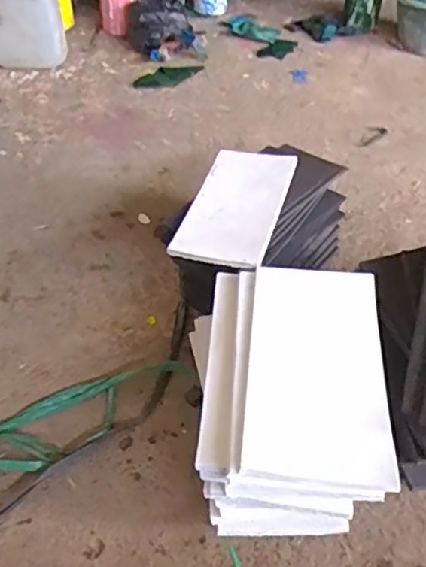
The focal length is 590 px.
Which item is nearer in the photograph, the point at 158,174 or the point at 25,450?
the point at 25,450

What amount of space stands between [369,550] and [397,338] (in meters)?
0.28

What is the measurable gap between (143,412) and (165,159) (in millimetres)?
604

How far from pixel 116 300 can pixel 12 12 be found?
0.80m

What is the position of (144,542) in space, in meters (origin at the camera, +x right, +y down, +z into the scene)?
(-0.090, 0.335, 0.785)

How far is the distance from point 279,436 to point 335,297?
20.7 centimetres

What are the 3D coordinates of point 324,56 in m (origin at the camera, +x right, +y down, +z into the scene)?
(0.298, -0.609, 1.575)

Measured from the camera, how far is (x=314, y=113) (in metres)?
1.42

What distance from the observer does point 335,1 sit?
68.37 inches

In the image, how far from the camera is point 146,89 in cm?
146.8

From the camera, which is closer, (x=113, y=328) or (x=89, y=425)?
(x=89, y=425)

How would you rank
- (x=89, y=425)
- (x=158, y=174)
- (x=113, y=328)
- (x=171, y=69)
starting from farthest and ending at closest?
(x=171, y=69)
(x=158, y=174)
(x=113, y=328)
(x=89, y=425)

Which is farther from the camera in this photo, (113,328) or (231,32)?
(231,32)

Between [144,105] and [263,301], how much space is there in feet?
2.64

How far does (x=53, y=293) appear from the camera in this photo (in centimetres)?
105.6

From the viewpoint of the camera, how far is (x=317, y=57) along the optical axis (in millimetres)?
1576

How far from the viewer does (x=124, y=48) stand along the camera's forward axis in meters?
1.57

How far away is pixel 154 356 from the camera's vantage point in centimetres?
95.7

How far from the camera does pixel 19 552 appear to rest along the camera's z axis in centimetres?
77.3

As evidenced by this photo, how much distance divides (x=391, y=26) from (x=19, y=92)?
1.02 meters

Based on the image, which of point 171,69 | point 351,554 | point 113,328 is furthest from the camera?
point 171,69

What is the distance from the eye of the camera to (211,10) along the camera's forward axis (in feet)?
5.62

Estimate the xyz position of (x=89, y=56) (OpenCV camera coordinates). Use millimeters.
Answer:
(-335, -616, 1567)
